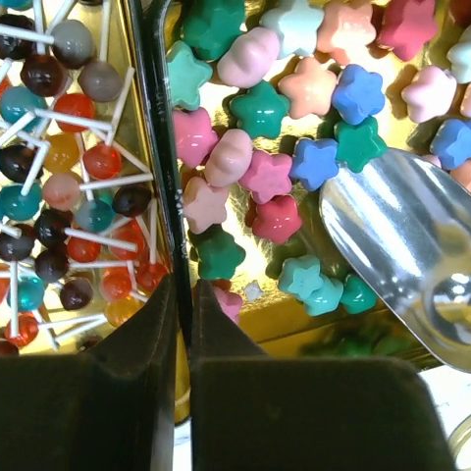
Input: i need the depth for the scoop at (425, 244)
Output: About 17.4 centimetres
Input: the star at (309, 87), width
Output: About 2.1 centimetres
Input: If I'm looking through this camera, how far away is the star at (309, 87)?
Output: About 14.8 centimetres
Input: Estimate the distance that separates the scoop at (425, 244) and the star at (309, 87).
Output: About 8.9 centimetres
